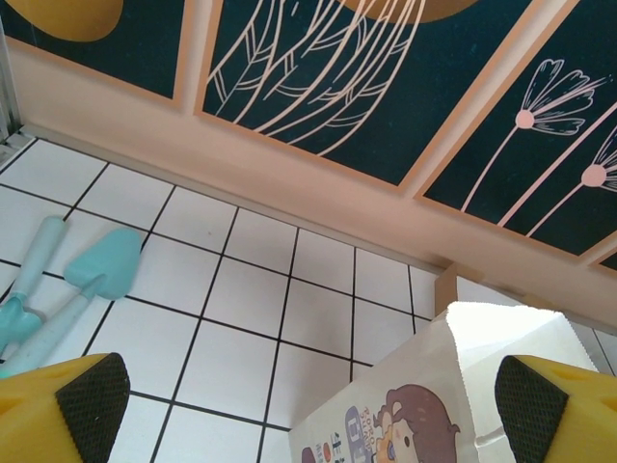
Q1. I need to line up with the teal trowel at column 103, row 272. How far sideways?
A1. 239 millimeters left

Q2. Which way, and how far, should the hand shift sideways to be centered on the teal hand fork at column 17, row 322?
A2. 290 millimeters left

Q3. how far ahead of the gripper tips is the teal hand fork at column 17, row 322 along its axis
A3. 226 millimeters

Q4. If the gripper moves 130 millimeters in the direction it points, is it still short of the teal trowel at column 103, row 272, or not? Return a boolean.
A4. true

